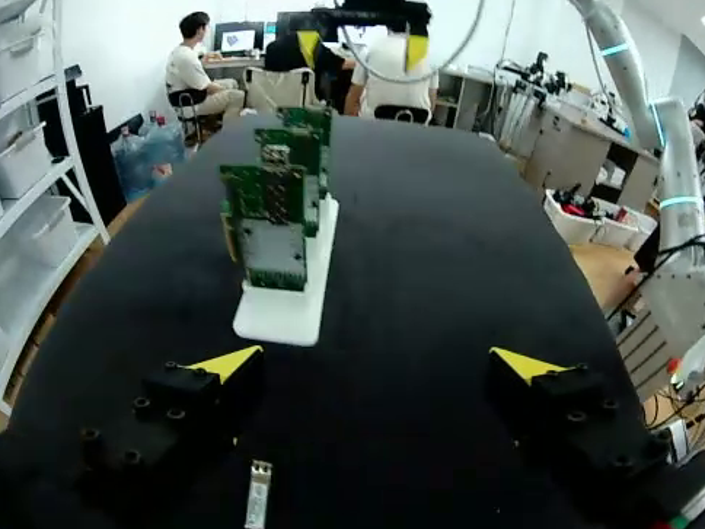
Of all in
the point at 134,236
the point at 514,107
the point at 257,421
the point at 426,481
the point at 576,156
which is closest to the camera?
the point at 426,481

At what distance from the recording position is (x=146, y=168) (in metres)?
1.657

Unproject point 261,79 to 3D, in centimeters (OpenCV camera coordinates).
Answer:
(-56.3, -108.0, 152.5)

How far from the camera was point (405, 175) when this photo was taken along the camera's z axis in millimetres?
514

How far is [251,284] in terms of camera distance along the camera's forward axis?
0.265m

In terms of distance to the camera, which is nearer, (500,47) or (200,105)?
(200,105)

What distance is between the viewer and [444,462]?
0.193m

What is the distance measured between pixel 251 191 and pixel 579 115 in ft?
7.745

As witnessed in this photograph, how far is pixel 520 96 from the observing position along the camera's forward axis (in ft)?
6.566

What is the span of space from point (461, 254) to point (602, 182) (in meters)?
2.147

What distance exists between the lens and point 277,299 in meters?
0.273

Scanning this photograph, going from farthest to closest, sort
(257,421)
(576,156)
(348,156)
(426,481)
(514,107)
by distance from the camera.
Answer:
(514,107), (576,156), (348,156), (257,421), (426,481)

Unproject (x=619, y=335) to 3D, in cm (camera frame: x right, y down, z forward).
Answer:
(59.8, 18.0, 48.5)

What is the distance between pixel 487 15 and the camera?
199.1cm

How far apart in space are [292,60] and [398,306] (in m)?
1.844

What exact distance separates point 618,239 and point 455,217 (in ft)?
6.886

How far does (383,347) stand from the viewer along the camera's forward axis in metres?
0.272

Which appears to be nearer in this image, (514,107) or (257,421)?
(257,421)

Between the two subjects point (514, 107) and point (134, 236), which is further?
point (514, 107)

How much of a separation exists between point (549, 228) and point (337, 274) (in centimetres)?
36.2

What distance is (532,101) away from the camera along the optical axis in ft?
5.913

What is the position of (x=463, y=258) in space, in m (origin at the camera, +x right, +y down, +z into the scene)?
(0.139, -0.006, 0.366)

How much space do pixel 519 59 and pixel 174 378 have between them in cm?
342.5
